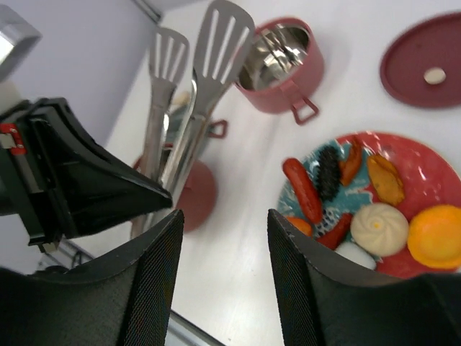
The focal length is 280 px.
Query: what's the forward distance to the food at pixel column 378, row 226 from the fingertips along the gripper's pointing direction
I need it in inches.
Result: Approximately 2.8in.
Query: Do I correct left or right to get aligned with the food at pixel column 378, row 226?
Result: Right.
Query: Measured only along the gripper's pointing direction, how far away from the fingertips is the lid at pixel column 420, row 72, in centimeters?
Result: Approximately 26.6cm.
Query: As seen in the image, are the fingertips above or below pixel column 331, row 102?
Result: Below.
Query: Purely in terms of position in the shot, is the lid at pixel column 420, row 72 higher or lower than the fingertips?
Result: Higher.
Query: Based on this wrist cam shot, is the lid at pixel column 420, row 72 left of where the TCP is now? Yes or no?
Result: No.
